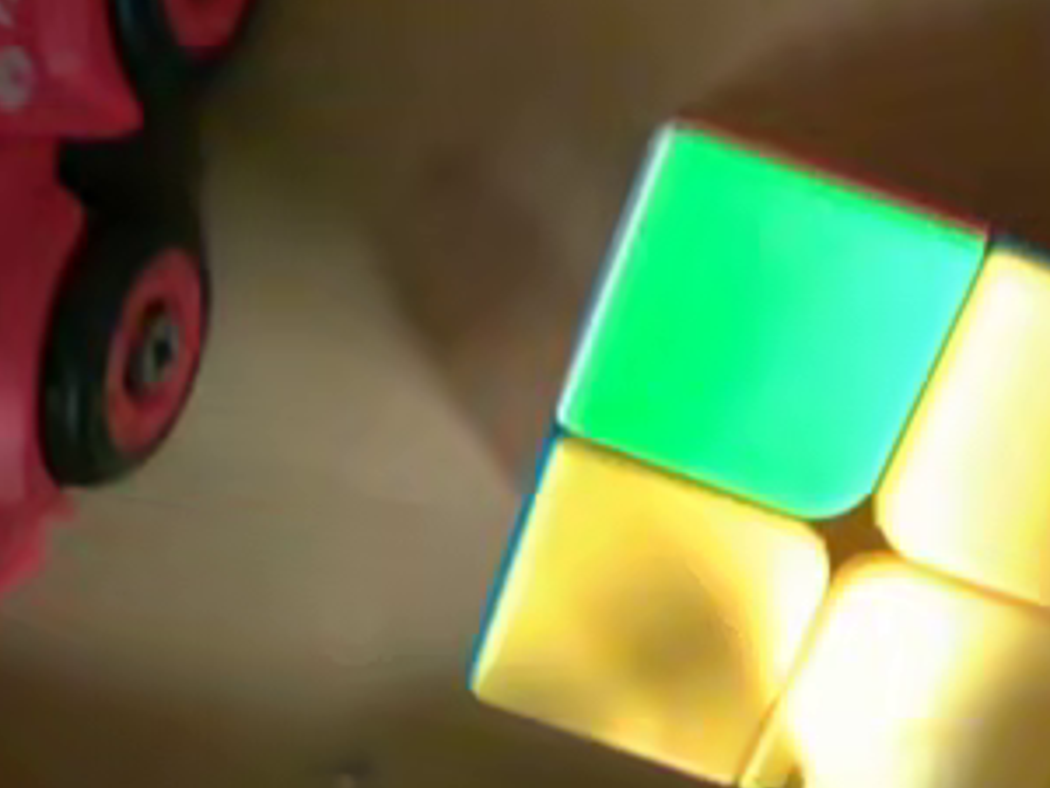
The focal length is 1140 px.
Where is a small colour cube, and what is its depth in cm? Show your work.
Position in the image: (789, 281)
Endpoints: (610, 272), (922, 387)
Size in pixels = √((922 − 610)² + (387 − 272)²) = 333 px
Real size ≈ 2.6 cm
Depth = focal length × real size / size in pixels = 1140 × 2.6 / 333 = 8.9 cm
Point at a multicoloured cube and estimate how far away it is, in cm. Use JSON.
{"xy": [841, 362], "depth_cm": 9.0}
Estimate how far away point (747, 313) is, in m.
0.089
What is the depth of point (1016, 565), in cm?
9.3
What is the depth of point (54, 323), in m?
0.112
